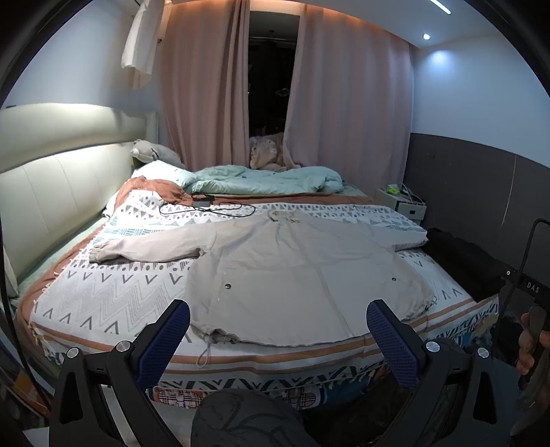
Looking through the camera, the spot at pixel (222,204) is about 44.1 in away.
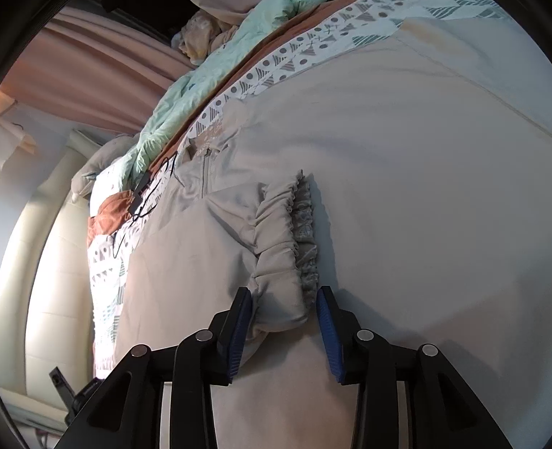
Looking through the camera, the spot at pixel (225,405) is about 5.0 in away.
